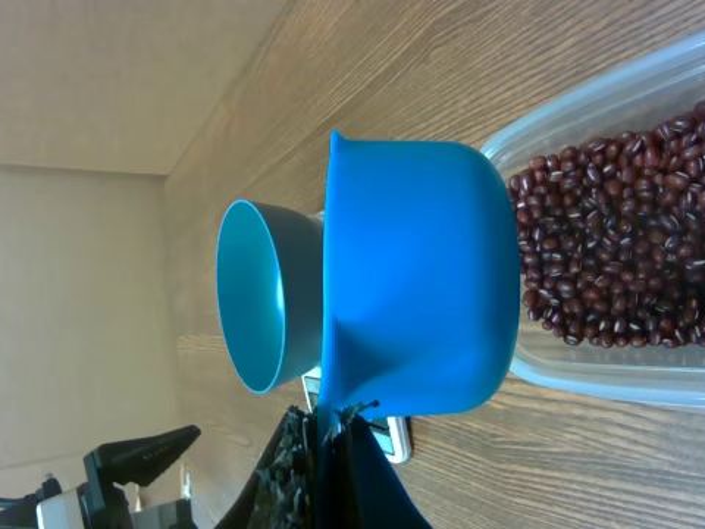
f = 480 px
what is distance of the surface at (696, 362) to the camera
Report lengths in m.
0.190
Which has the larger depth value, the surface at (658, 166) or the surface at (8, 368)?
surface at (8, 368)
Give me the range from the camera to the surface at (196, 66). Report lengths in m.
0.621
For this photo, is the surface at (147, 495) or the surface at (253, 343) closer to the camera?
surface at (253, 343)
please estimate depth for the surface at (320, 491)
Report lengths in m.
0.067
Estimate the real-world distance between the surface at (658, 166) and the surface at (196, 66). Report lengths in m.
0.583
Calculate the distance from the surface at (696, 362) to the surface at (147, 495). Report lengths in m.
1.195
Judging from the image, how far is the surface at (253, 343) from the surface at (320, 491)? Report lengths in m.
0.414
